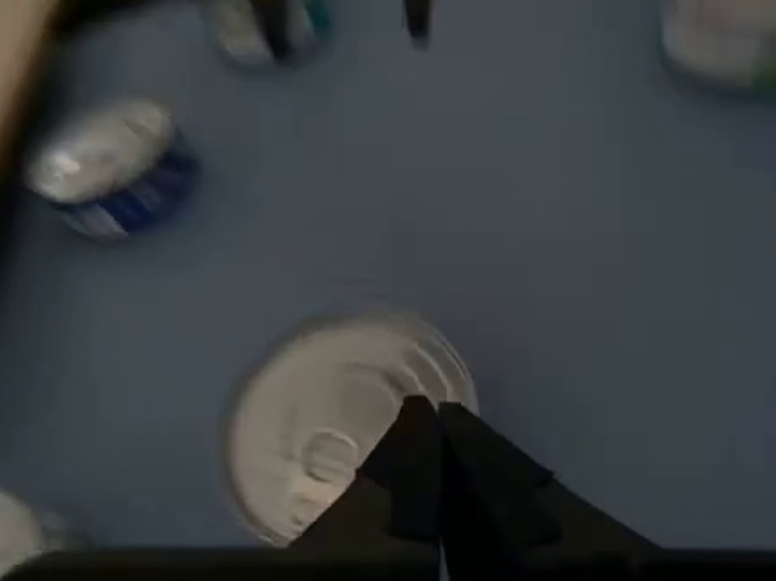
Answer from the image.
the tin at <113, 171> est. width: 7.2 cm
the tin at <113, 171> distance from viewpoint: 30.1 cm
